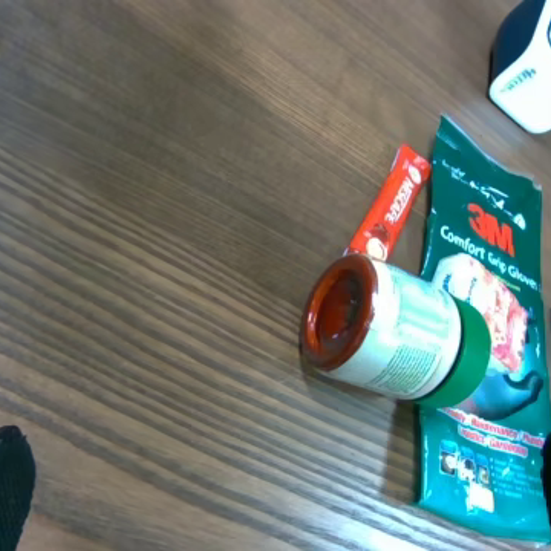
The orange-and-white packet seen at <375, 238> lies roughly 243 mm from the fingertips.
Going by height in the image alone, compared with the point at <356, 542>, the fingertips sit higher.
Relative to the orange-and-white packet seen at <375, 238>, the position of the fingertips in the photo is lower.
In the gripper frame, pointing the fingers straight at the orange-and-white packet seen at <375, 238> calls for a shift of 55 mm to the right and 48 mm down.
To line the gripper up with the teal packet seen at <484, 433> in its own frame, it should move 125 mm to the right and 160 mm down.
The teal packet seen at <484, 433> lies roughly 266 mm from the fingertips.
